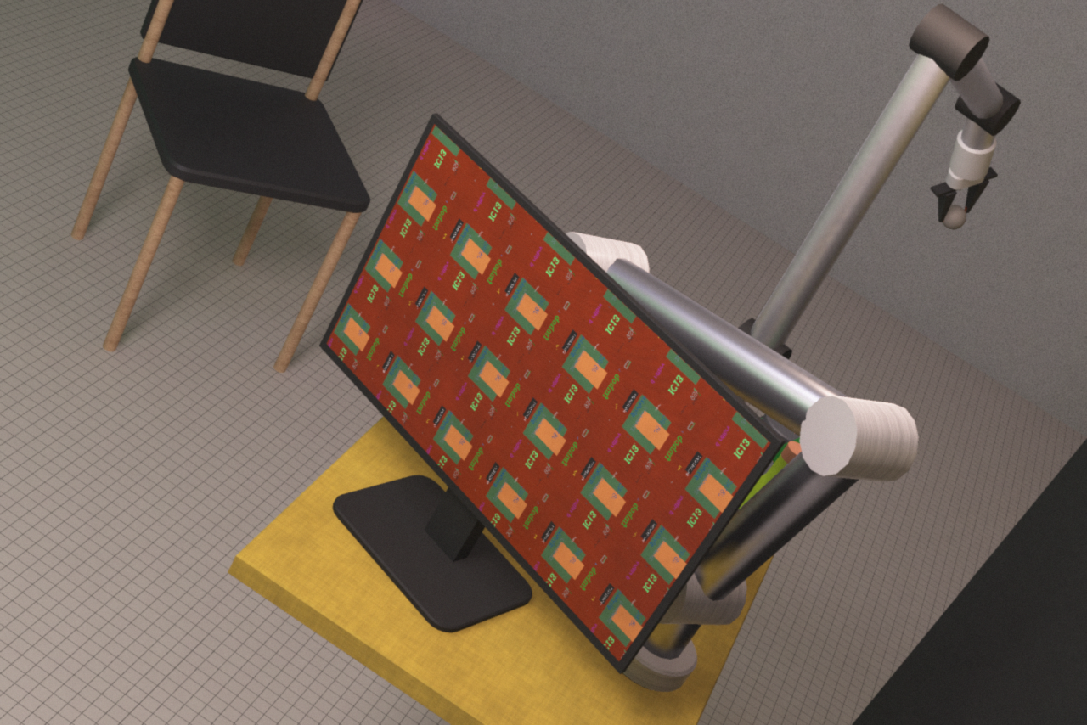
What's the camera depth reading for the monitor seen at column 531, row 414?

approx. 1.79 metres

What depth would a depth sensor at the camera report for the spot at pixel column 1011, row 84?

approx. 4.94 metres

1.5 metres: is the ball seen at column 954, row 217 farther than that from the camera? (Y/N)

Y

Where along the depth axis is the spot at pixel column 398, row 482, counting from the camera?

approx. 1.98 metres

